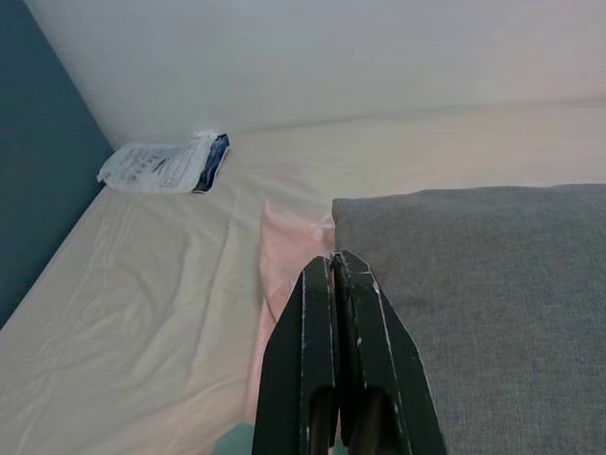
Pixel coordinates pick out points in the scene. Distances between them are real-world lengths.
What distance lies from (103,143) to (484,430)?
3.188 feet

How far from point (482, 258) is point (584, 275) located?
54 mm

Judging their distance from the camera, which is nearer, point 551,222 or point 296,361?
point 296,361

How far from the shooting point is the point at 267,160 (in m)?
0.81

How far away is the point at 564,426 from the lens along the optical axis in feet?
0.60

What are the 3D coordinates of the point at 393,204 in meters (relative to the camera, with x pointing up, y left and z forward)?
(0.019, -0.075, 0.326)

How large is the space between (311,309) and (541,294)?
0.19 metres

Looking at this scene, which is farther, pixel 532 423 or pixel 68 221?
pixel 68 221

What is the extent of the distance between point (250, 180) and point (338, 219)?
1.496 feet

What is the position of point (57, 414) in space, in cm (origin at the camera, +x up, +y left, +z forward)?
(-25.6, 33.7, 52.9)

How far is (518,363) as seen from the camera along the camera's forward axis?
0.20 metres

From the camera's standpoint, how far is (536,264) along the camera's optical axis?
22.9 centimetres

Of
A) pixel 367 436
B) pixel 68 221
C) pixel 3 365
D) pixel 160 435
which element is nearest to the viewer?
pixel 367 436

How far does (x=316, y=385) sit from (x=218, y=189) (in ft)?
2.50

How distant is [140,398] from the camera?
51.4cm

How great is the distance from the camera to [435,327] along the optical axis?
9.09 inches

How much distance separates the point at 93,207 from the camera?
0.85m

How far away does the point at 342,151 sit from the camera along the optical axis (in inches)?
30.90

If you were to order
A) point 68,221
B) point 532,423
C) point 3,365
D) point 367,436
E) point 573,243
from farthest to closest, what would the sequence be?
1. point 68,221
2. point 3,365
3. point 573,243
4. point 532,423
5. point 367,436

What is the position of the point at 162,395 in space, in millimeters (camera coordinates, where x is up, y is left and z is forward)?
(-221, 184, 508)

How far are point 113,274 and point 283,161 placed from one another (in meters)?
0.39

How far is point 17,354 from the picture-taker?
617 mm

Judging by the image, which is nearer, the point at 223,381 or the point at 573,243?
the point at 573,243
